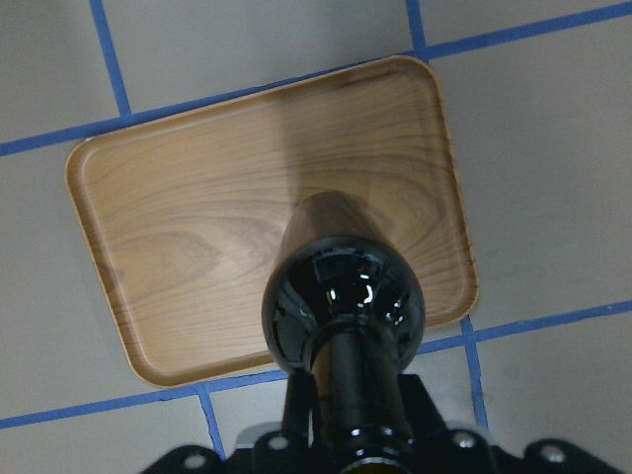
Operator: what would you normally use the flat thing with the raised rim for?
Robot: carrying or serving things
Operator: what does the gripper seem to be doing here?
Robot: it seems to be holding a dark, bottle-like object over or near a tray, maybe to place it or pick it up.
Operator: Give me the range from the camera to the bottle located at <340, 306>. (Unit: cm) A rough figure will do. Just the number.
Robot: 18
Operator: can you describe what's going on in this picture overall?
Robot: a wrist or hand-held gripper camera looks down at a light wood-coloured tray with rounded corners, sitting on pale tiles with blue lines between them. a shiny dark bottle-like object is in front of the camera, covering part of the tray. dark gripper parts show along the bottom edge.
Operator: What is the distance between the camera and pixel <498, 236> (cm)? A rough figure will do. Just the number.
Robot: 39
